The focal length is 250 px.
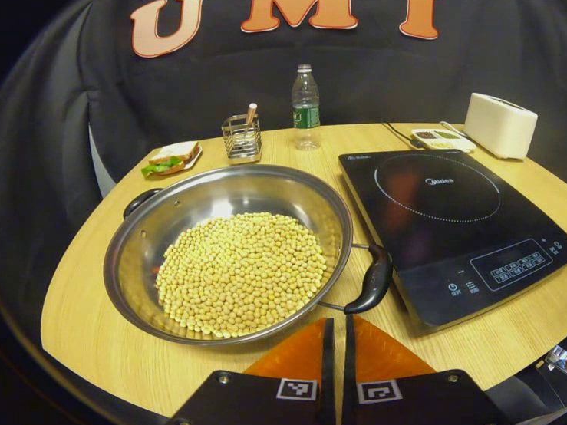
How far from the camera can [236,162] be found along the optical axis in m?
0.539

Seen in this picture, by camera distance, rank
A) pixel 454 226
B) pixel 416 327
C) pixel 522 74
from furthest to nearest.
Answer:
pixel 522 74 → pixel 454 226 → pixel 416 327

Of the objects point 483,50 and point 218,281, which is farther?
point 483,50

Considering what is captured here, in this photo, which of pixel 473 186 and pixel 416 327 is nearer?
pixel 416 327

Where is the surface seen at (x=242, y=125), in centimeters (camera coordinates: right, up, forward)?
(-9.4, 20.3, 48.1)

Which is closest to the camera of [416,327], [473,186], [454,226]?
[416,327]

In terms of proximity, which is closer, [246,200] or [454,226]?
[454,226]

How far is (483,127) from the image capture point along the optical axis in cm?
43.8

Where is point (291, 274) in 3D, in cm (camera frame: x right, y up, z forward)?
(0.6, -7.1, 24.3)

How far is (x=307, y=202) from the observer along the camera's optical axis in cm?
30.1

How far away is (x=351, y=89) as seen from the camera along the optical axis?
70.4cm

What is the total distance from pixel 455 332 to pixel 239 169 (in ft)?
1.125

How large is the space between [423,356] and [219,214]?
1.019 feet

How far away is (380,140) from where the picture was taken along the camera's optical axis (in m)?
0.576

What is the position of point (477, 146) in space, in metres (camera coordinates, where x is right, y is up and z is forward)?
(0.504, 0.199, 0.478)

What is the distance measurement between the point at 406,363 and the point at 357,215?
0.882ft

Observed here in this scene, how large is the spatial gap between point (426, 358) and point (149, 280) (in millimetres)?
297

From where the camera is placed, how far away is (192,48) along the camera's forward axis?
1.941 ft

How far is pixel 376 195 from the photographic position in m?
0.296

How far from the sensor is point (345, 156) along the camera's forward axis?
1.303 ft

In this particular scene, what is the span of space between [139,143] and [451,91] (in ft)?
3.971

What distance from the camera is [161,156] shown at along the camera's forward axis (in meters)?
0.521

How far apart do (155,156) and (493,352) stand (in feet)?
2.322
